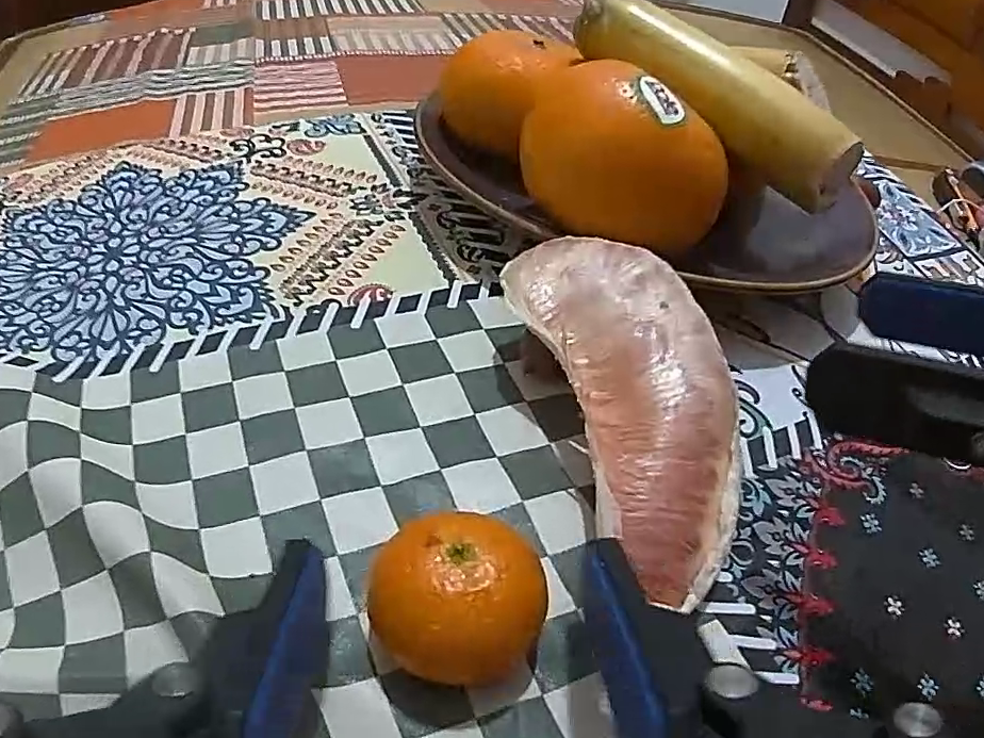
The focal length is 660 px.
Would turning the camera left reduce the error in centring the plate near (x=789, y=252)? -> no
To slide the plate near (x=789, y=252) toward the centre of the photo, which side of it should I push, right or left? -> right
